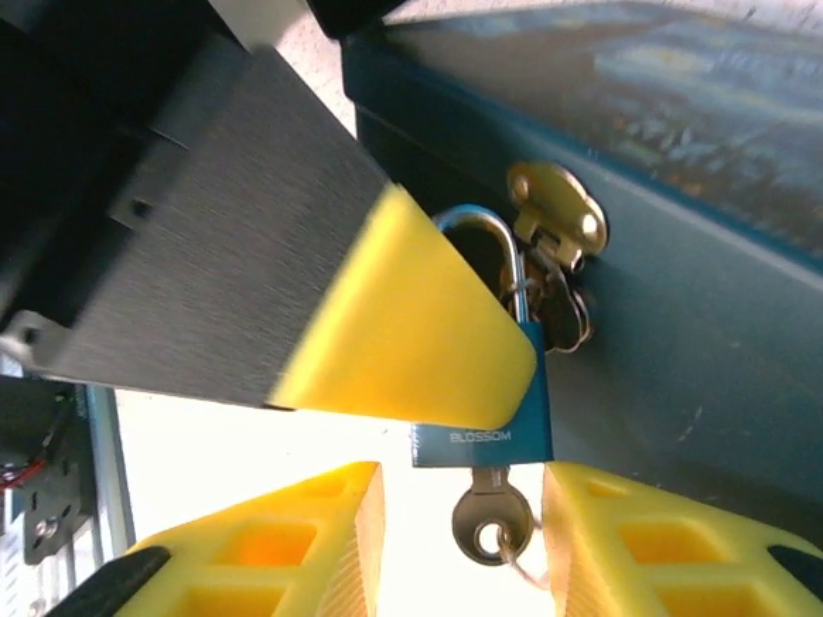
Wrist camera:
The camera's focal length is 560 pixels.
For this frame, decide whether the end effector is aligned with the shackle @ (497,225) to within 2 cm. no
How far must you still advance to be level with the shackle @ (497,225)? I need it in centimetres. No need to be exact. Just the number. 3
